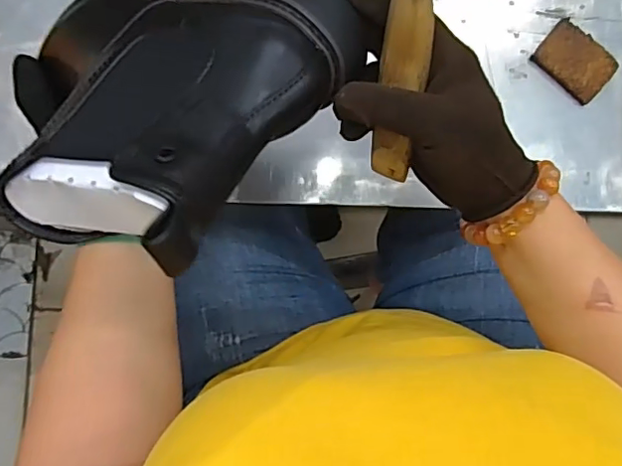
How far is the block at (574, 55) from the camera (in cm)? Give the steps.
Edges: (545, 36), (603, 87)
Actual size: about 6.9 cm
Apparent size = sqrt((603 - 545)^2 + (87 - 36)^2) = 77 px
Focal length: about 560 px
Distance from the camera = focal length * actual size / apparent size = 560 * 6.9 / 77 = 50.2 cm
